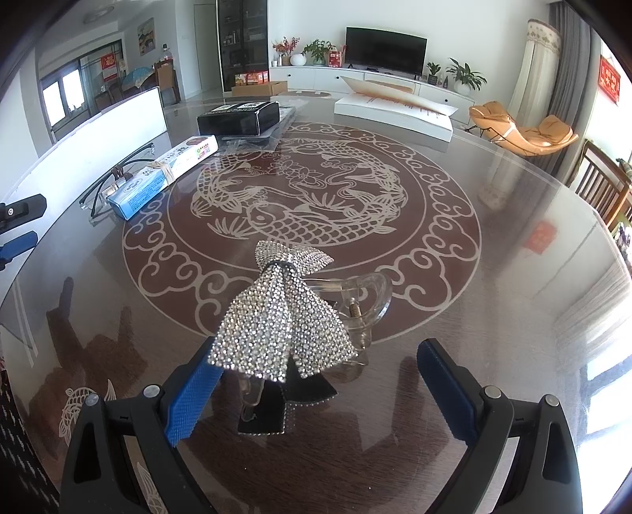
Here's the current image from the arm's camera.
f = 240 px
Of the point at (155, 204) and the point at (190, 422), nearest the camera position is the point at (190, 422).
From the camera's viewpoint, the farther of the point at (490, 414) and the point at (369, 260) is the point at (369, 260).
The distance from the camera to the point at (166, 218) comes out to 18 cm.
